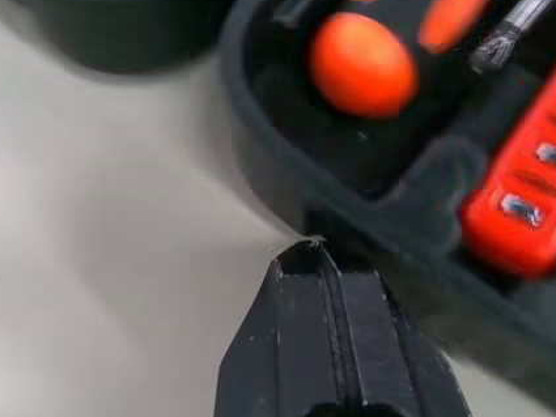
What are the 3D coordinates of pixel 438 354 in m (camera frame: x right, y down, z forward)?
(0.021, 0.019, 0.066)

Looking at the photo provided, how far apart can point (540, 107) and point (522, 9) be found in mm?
25

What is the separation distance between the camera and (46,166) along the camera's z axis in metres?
0.112

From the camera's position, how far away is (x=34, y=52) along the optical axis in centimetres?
12.3

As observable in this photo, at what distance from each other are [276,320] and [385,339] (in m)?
0.014

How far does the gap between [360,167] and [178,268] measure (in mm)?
43

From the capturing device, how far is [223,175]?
0.115 metres

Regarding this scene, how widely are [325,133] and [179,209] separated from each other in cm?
3.5

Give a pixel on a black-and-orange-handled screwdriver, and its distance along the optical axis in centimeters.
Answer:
[411, 17], 11.1 centimeters

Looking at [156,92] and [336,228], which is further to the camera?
[156,92]

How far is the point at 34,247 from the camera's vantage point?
0.347 ft

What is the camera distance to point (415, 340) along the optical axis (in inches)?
2.66

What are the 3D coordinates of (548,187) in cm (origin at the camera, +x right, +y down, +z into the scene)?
(5.2, -0.4, 10.1)

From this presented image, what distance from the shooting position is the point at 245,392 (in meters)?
0.059

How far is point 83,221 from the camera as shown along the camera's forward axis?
0.355ft

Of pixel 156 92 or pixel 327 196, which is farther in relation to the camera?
pixel 156 92

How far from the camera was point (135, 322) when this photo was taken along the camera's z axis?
100 mm
